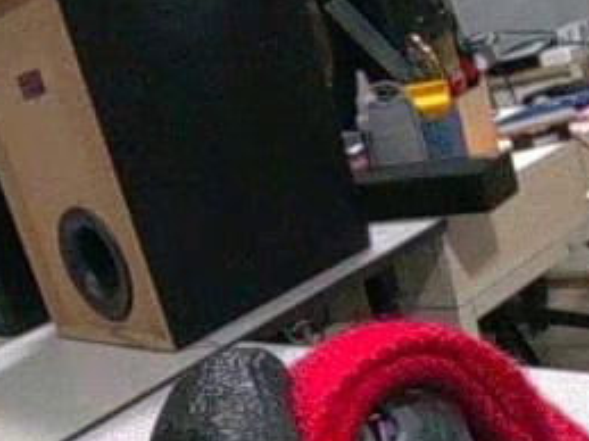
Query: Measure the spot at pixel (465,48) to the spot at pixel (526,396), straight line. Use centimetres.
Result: About 106.4 cm apart.
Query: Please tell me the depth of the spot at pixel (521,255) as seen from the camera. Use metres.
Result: The depth is 1.063 m.
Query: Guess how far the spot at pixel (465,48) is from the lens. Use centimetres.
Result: 112.4 cm, roughly.
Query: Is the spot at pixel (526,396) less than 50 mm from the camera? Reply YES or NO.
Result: NO
